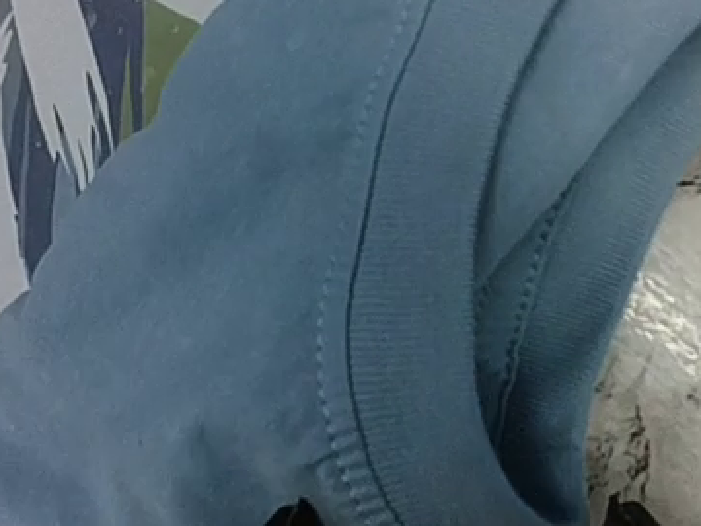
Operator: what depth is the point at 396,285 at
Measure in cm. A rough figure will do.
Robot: 10
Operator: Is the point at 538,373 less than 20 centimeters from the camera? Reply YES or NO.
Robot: YES.
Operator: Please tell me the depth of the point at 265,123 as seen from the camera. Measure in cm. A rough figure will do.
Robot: 11
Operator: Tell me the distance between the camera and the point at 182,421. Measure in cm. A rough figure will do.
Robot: 11
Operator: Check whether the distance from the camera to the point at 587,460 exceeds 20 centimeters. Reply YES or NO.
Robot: NO.
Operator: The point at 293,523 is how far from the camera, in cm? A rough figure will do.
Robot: 9
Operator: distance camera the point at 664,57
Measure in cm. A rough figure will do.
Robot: 9
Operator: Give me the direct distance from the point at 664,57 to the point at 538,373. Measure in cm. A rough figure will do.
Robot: 5
